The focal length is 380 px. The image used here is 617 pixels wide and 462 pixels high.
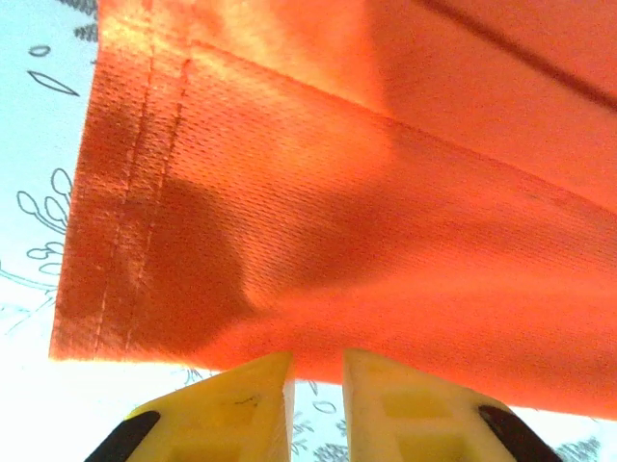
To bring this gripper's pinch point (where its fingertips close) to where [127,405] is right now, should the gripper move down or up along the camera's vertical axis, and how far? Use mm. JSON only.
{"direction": "down", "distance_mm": 19}

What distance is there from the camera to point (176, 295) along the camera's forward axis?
0.099m

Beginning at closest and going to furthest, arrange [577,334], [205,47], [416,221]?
[205,47] → [416,221] → [577,334]

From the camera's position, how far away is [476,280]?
0.117 m

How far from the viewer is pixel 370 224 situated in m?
0.102

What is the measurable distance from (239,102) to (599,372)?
0.161 metres

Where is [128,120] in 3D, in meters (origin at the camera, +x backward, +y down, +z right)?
(-0.079, -0.024, -0.039)

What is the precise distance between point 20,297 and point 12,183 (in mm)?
31

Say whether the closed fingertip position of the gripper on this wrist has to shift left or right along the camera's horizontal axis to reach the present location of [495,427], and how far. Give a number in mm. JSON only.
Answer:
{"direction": "right", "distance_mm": 26}

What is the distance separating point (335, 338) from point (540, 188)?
7.5cm

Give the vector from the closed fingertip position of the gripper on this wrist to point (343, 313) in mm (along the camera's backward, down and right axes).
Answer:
(-18, -10, 8)

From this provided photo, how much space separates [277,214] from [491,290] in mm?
74

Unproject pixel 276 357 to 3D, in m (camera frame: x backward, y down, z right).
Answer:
(-0.085, 0.029, -0.008)

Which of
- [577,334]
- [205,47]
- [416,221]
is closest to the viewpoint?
[205,47]

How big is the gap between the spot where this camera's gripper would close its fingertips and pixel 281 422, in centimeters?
2.6

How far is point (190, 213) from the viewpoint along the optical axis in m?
0.092

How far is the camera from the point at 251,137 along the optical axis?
0.088m

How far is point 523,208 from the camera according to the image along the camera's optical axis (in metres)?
0.110

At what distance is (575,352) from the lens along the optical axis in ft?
0.450

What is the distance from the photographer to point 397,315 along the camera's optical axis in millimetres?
115

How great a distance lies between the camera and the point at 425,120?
0.095m

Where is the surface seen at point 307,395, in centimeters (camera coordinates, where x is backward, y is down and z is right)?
(-12.6, 5.5, -0.2)

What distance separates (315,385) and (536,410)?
0.322 ft

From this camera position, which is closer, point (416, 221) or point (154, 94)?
point (154, 94)

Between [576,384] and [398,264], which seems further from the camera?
[576,384]

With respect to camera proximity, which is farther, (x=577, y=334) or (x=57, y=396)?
(x=577, y=334)
